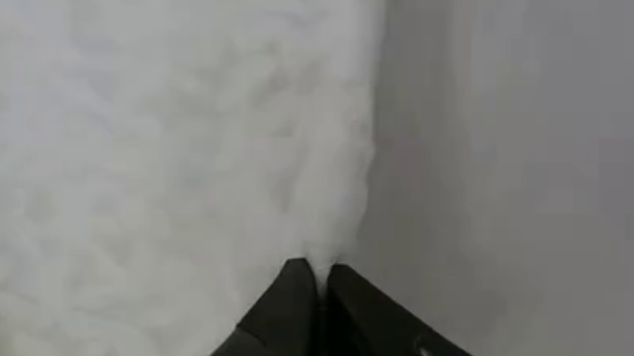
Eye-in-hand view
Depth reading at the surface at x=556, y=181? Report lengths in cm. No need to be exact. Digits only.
18
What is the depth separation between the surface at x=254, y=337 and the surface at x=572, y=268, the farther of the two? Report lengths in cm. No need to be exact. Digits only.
10
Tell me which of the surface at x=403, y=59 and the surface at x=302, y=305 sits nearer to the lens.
surface at x=302, y=305
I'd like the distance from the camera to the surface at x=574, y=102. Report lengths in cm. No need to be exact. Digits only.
18
